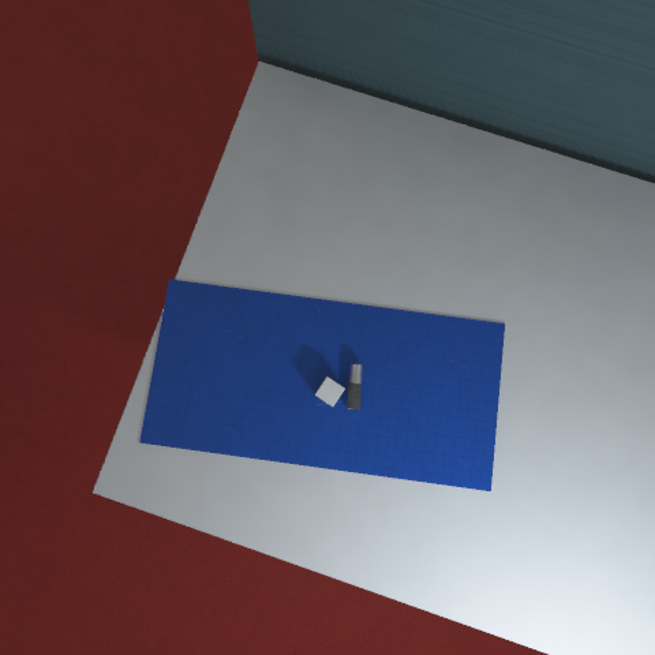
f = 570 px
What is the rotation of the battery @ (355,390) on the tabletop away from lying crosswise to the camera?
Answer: ~87 degrees
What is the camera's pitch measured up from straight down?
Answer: ~9 degrees
